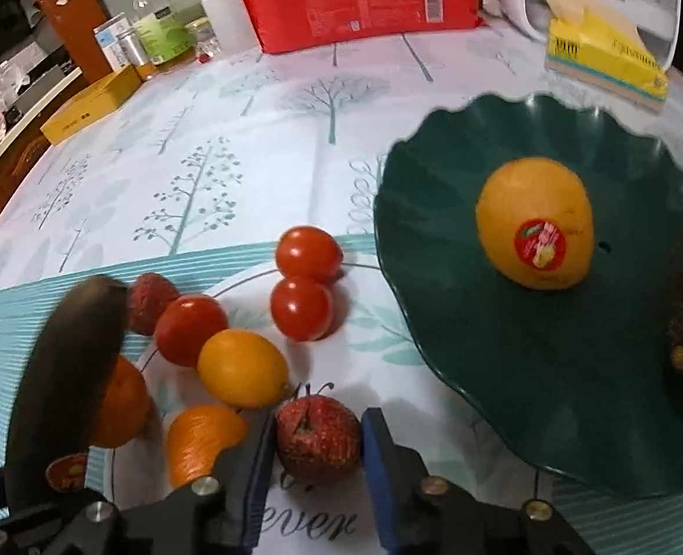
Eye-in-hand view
**Question:** which of the banana @ x=68, y=379 and the larger tomato @ x=191, y=328 does the camera see from farther away
**Answer:** the larger tomato

**Question:** depth of the round sticker @ x=535, y=223
(in meters)
**Answer:** roughly 0.113 meters

**Question:** How far from the spot at x=119, y=139 is the glossy yellow citrus @ x=243, y=369 (meters)?
**Answer:** roughly 0.380 meters

**Question:** Which one is deeper in the image, the glossy yellow citrus @ x=243, y=369 or the spot at x=296, y=459?
**Answer:** the glossy yellow citrus @ x=243, y=369

**Question:** From the spot at x=295, y=528, how far is the dark green plate @ x=579, y=420 (meters)?
**Answer:** roughly 0.116 meters

**Question:** Find the depth of the dark green plate @ x=579, y=420. (in meters)
**Answer:** roughly 0.103 meters

**Question:** Please give distance of the small red fruit @ x=319, y=440 from the spot at x=296, y=459. (in meters)
**Answer:** roughly 0.009 meters

